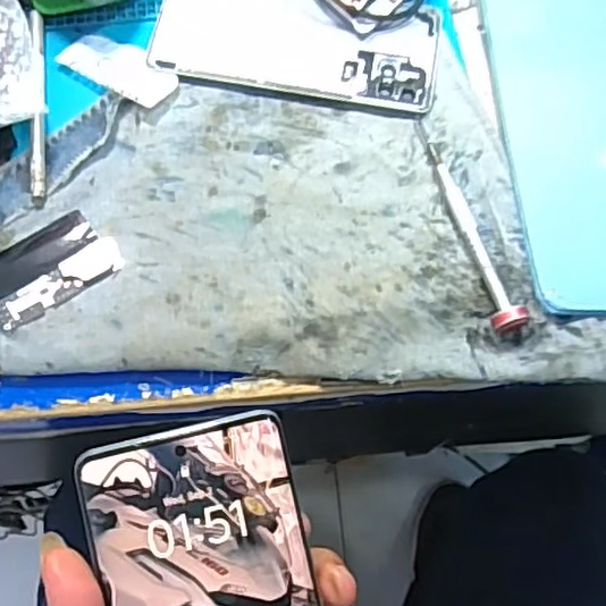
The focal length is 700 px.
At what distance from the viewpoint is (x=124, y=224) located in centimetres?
35.7

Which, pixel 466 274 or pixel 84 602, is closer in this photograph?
pixel 84 602

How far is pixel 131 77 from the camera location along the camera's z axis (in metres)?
0.38

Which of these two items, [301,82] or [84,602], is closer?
[84,602]

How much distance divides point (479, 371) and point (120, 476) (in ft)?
0.60

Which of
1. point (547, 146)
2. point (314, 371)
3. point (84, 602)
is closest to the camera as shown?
point (84, 602)

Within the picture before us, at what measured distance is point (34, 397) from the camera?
1.090 feet

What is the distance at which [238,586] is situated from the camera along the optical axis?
245mm

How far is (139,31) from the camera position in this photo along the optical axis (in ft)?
1.30

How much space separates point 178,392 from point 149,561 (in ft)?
0.36

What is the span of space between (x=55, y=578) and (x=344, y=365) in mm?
164

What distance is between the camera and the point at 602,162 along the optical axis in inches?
14.95

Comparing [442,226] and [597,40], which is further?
[597,40]

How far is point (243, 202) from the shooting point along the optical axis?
36.5 cm

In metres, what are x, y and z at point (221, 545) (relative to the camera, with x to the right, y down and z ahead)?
(-0.029, 0.085, 0.244)

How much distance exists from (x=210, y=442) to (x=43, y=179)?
19.1cm

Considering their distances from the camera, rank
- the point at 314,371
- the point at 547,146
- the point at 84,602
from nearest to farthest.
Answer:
the point at 84,602
the point at 314,371
the point at 547,146

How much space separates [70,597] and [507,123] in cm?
31.4

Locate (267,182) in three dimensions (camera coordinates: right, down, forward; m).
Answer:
(-0.020, -0.065, 0.371)

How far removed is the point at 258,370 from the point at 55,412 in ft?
0.33

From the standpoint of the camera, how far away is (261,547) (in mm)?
247

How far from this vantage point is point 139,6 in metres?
0.40

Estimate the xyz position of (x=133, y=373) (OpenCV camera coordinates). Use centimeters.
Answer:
(-8.4, 3.5, 33.8)
